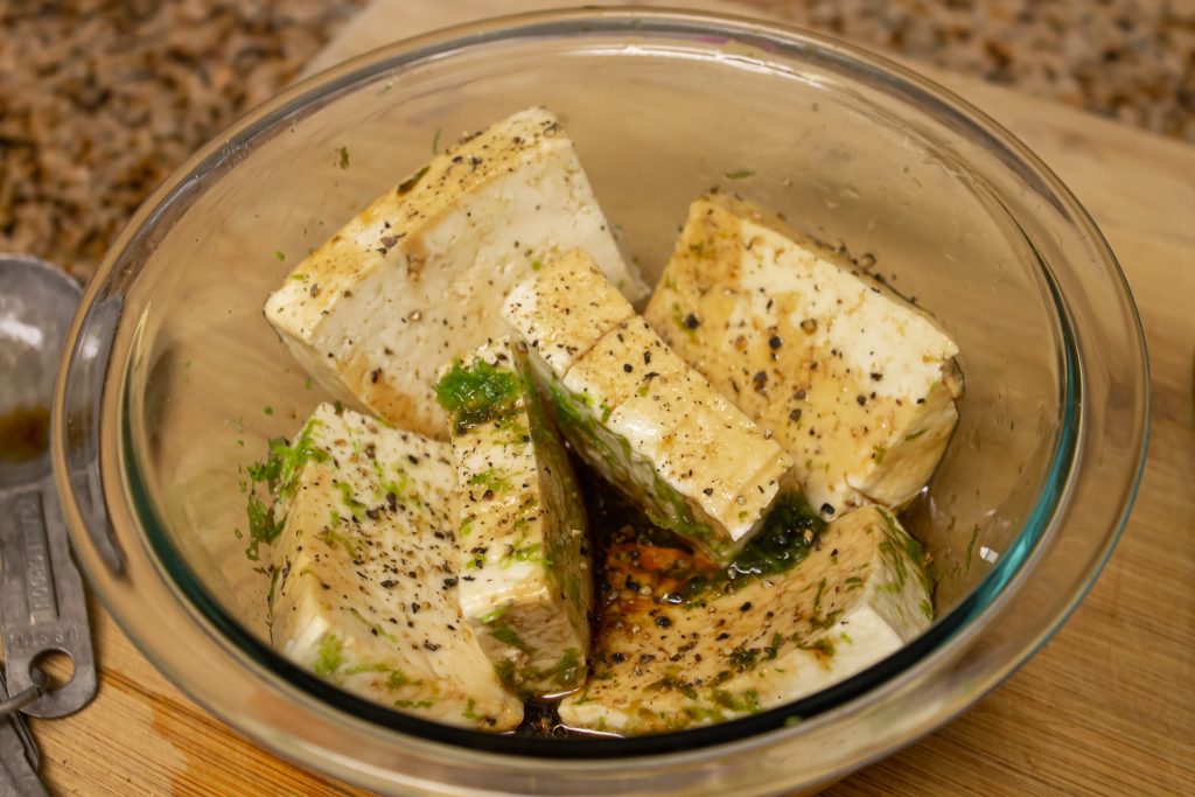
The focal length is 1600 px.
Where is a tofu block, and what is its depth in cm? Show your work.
Position in the image: (441, 265)
Edges: (308, 369), (578, 161)
Size in the image = √((578 − 308)² + (369 − 161)²) = 341 px
Actual size ≈ 6.0 cm
Depth = focal length × actual size / size in the image = 1600 × 6.0 / 341 = 28.2 cm
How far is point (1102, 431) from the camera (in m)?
0.243
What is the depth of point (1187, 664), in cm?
27.5
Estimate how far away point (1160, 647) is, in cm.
27.8
